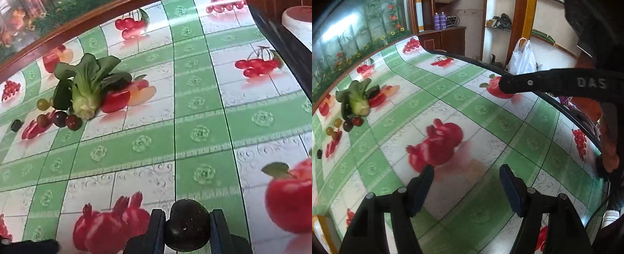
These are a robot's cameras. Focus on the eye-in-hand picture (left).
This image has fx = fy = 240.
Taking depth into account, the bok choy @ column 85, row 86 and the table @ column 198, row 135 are 7.6 in apart.
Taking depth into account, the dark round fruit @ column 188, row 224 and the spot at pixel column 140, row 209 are 4.5 in apart.
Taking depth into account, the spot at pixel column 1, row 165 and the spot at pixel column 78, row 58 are 10.7 in apart.
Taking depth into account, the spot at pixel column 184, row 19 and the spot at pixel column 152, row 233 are 16.6 in apart.
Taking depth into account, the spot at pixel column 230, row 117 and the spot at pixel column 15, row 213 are 11.8 in apart.
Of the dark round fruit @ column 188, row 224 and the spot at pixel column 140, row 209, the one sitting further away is the spot at pixel column 140, row 209.
